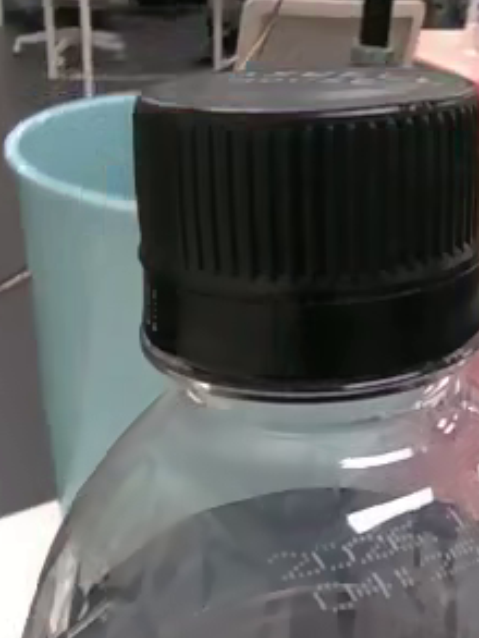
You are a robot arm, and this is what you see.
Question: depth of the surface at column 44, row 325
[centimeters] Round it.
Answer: 32

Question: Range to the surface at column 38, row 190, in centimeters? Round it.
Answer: 29

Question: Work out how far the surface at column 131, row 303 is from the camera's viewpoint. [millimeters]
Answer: 287

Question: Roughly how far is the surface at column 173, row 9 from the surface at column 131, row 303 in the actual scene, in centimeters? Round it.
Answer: 710

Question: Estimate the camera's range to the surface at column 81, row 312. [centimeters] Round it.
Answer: 30

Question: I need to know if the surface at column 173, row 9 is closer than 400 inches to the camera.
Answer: yep

